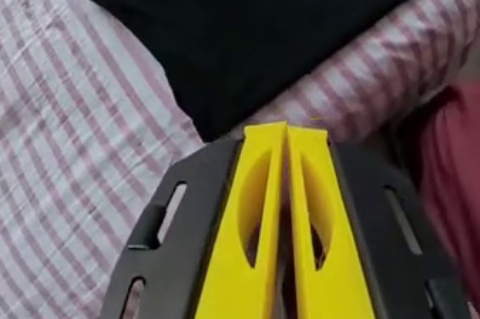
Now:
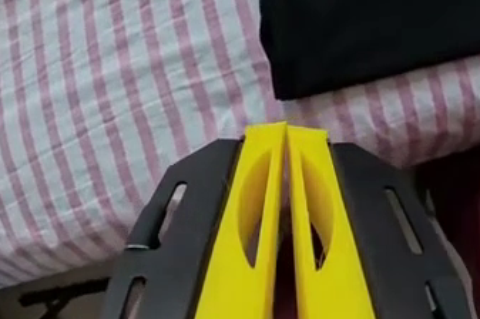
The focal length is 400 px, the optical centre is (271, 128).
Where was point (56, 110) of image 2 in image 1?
[50, 219]
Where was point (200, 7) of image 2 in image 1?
[127, 101]
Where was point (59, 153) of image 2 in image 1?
[64, 250]
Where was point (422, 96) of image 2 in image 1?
[315, 95]
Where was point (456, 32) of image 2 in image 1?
[320, 36]
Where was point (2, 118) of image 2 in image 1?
[11, 242]
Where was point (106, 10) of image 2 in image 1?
[60, 130]
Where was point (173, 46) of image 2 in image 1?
[119, 136]
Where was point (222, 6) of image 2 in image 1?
[143, 93]
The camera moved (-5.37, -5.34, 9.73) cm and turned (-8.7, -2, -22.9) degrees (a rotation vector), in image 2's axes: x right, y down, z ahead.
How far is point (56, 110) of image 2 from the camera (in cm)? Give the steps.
Match in image 1: (50, 219)
Lens distortion: too large to triangulate
Depth: about 39.7 cm
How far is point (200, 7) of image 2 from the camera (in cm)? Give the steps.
Match in image 1: (127, 101)
Lens distortion: too large to triangulate
Depth: about 39.7 cm
